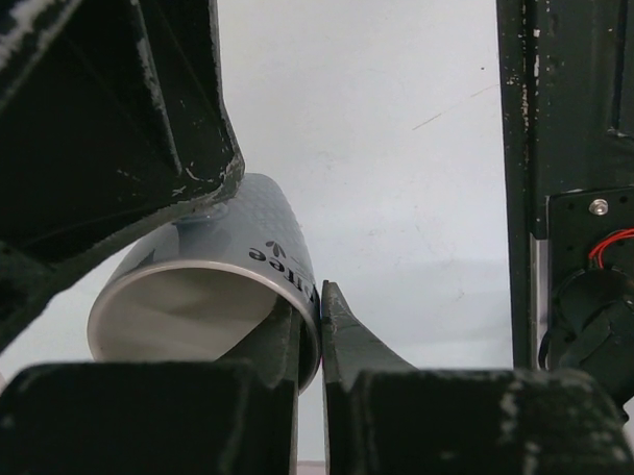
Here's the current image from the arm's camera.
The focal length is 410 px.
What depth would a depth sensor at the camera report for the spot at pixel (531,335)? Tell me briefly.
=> Its depth is about 413 millimeters.
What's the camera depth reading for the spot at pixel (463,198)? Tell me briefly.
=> It's 371 millimeters away.
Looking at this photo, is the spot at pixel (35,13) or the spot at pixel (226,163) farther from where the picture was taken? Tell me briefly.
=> The spot at pixel (226,163), it's more distant.
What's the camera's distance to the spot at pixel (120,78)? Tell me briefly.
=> 69 millimeters.
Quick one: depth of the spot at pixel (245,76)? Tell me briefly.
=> 364 millimeters from the camera.
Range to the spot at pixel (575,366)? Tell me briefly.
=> Around 290 millimeters.
